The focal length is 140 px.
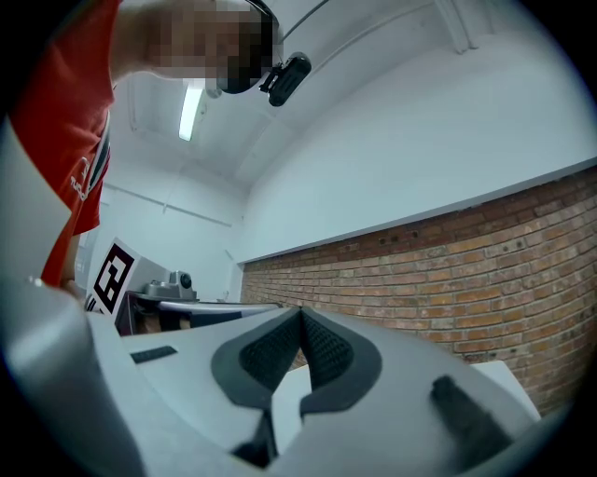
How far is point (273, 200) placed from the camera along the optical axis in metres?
1.767

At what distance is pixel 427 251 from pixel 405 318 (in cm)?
37.0

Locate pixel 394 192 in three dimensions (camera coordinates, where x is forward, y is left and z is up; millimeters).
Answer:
(667, -514, 253)

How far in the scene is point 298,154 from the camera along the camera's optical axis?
5.272 feet

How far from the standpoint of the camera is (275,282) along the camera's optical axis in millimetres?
1544

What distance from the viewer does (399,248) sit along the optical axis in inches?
27.74

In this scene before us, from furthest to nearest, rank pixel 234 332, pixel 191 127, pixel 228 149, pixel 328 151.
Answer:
1. pixel 228 149
2. pixel 191 127
3. pixel 328 151
4. pixel 234 332

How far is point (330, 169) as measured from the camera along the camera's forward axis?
1.098m

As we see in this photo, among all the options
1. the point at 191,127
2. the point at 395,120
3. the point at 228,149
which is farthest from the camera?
the point at 228,149

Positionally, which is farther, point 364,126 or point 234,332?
point 364,126

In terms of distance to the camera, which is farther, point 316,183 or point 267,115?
point 267,115

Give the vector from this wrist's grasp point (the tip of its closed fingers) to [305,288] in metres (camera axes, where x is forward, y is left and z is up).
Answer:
(1.077, -0.055, -0.381)

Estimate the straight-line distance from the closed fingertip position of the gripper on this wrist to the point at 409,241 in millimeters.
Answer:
836

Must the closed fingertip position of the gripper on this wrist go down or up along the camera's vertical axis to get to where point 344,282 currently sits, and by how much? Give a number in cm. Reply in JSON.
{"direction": "down", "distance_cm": 25.2}

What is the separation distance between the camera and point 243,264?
2290mm

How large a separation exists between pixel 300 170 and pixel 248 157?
137.7cm

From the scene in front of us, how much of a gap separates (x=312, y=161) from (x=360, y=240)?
0.945 meters

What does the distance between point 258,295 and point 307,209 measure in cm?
132.8

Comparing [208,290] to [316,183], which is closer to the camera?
[316,183]

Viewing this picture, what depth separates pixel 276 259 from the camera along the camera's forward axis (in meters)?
1.646

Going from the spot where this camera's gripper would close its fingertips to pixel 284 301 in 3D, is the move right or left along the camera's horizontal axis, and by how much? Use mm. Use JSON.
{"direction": "left", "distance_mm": 144}

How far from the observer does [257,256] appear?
171.6 cm

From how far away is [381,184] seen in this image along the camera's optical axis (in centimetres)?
73.5

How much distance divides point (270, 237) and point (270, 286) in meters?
0.586

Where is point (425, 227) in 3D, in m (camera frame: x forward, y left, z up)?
(0.615, -0.683, 0.058)

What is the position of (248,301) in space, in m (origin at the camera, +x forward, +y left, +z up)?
(1.980, 0.785, -0.963)

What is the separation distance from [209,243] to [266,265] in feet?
4.312
